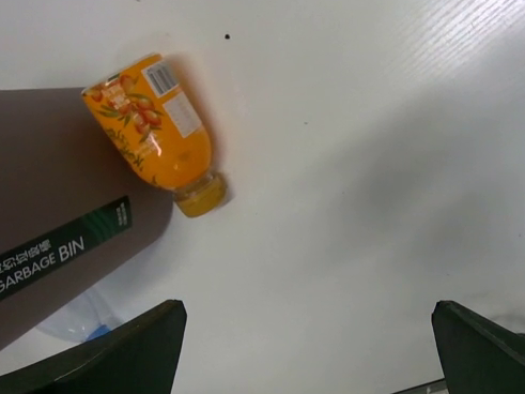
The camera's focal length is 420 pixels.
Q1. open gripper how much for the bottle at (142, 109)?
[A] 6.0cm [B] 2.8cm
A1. [A]

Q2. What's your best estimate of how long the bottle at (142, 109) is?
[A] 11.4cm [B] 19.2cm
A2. [A]

